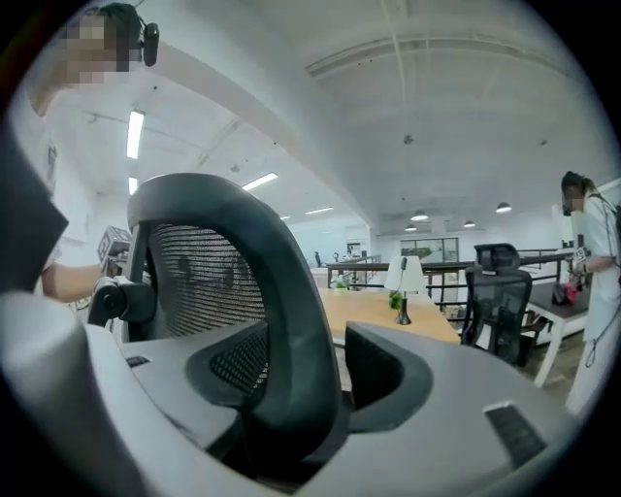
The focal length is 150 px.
How far is the point at 332,228 from me, looking through this camera? Round it.
20 feet
Depth of the point at 281,177 from the viewer? Round it.
14 feet
Less than 4 feet between the lens and the point at 370,139? Answer yes or no.
no
